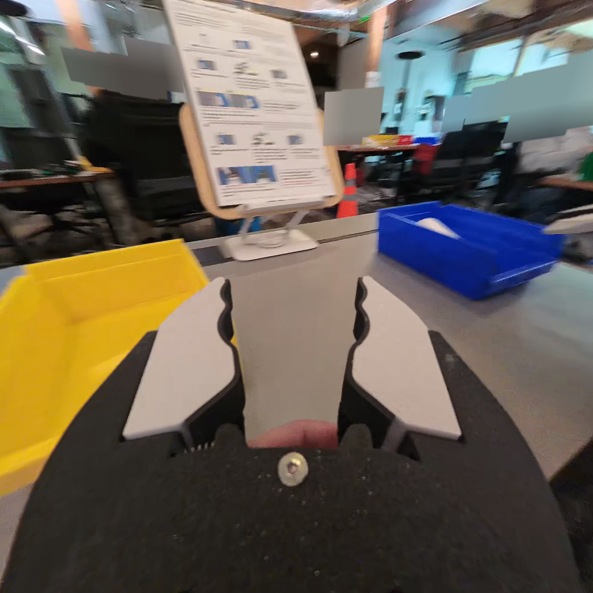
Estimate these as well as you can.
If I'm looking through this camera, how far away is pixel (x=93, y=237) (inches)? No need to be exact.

97 inches.

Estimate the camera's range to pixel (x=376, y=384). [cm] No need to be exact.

7 centimeters.

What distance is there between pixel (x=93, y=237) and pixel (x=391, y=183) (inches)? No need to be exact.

186 inches.

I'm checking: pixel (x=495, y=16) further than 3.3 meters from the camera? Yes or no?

Yes.

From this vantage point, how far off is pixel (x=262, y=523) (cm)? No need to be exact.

4 centimeters.

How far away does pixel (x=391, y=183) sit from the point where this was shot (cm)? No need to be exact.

476 centimeters.

